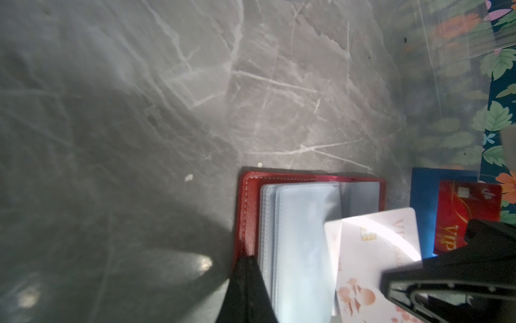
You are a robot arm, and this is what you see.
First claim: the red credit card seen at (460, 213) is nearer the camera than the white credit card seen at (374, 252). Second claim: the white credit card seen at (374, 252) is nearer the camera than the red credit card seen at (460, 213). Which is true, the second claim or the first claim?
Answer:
the second claim
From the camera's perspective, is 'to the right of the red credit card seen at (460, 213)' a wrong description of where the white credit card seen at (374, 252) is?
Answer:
yes
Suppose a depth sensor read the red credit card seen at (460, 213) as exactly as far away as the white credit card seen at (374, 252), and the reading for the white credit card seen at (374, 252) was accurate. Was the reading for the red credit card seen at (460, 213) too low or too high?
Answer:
too low
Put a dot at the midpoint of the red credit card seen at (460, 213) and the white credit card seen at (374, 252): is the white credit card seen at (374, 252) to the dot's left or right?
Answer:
left
